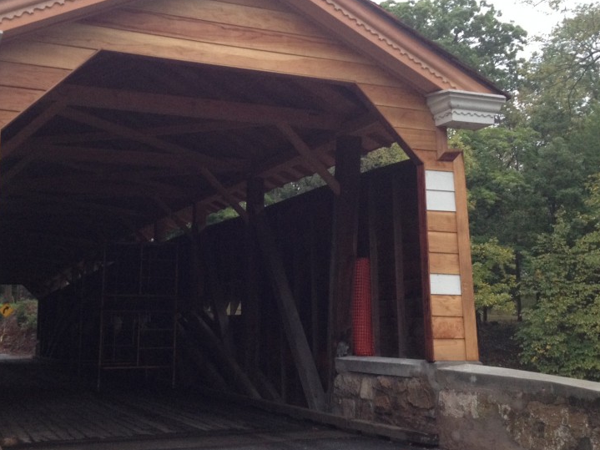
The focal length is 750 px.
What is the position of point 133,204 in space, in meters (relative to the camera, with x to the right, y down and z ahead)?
(-3.25, -0.40, 14.35)

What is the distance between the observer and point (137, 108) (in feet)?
25.3

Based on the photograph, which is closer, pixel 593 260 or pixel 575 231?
pixel 593 260

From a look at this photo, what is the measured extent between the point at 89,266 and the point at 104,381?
412cm

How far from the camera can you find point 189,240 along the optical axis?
13.2 metres

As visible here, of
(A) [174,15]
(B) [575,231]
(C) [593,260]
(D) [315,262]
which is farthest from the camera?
(B) [575,231]

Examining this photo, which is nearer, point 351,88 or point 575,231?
point 351,88

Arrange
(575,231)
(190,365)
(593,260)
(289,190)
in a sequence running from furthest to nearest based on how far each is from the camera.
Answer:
(289,190) → (575,231) → (593,260) → (190,365)

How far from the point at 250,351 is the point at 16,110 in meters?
5.63

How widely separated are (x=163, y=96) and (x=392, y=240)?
2.86 m

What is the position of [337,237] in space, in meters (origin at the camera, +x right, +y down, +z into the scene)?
(0.41, 0.13, 8.19)

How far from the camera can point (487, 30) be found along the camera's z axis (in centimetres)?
3537

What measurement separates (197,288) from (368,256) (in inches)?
207

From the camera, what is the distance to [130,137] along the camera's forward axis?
29.0 feet

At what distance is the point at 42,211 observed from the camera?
1433 cm

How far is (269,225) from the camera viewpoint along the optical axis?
1046 centimetres

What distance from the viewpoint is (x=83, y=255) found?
729 inches

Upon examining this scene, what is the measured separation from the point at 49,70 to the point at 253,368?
5708mm

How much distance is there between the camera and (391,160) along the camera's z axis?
25.8 metres

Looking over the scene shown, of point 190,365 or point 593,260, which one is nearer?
point 190,365

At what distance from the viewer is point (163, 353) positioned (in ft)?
43.4

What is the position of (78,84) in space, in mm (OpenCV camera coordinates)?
(-2347, -1483, 7725)

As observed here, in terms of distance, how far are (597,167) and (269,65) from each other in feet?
73.7
